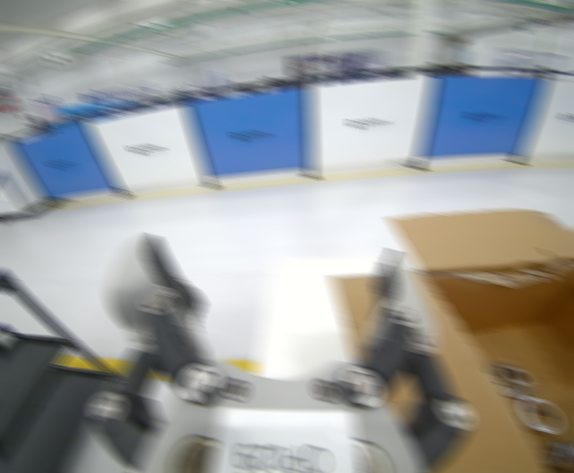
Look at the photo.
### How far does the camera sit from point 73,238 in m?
2.24 metres

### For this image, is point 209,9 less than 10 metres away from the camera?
yes

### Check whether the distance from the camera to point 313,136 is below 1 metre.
no

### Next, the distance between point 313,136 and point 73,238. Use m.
3.00 metres

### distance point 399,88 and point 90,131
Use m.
3.88 metres

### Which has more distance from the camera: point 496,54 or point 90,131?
point 496,54

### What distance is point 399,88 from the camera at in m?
2.31 metres

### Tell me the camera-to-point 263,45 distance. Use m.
7.31 metres

